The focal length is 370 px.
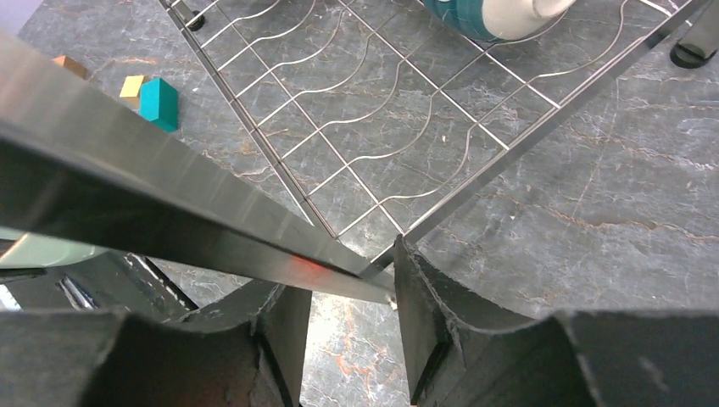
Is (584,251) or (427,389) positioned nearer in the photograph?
(427,389)

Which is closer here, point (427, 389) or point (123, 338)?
point (123, 338)

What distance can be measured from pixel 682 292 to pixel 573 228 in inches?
2.62

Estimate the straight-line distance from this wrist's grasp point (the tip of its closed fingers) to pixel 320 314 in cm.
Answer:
14.5

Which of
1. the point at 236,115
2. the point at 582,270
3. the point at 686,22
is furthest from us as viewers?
the point at 236,115

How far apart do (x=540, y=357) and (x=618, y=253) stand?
243mm

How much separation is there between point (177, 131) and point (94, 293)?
0.174 m

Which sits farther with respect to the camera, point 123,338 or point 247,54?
point 247,54

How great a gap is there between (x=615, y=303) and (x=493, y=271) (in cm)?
7.3

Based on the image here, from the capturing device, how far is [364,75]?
0.327 meters

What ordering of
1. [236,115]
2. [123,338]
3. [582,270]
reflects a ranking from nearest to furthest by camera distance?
[123,338] < [582,270] < [236,115]

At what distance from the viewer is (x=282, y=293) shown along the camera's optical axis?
0.292 ft

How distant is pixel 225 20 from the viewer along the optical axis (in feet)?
1.321

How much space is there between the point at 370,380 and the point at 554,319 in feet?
0.802

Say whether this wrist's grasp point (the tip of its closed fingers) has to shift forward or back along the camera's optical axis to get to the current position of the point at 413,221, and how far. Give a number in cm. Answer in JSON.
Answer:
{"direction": "forward", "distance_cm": 12.6}

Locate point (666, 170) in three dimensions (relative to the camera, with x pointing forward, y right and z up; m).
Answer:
(0.236, 0.200, 0.023)

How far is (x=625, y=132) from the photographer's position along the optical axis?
0.249 meters

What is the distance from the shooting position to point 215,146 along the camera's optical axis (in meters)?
0.354

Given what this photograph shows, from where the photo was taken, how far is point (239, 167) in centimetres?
33.8

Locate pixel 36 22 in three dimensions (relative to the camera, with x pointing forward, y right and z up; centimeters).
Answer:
(52.2, -46.1, 26.1)

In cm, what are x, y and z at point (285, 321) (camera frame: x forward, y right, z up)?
(8.7, -1.7, -2.8)

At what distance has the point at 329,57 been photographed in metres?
0.344

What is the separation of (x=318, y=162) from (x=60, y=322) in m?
0.285

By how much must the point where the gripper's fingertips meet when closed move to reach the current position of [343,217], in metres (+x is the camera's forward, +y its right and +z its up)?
(0.144, -0.010, 0.007)

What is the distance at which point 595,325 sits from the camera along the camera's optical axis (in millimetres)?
33

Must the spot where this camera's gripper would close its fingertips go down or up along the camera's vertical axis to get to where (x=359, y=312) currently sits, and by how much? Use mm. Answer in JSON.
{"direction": "down", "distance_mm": 62}

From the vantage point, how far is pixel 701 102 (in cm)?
24.1
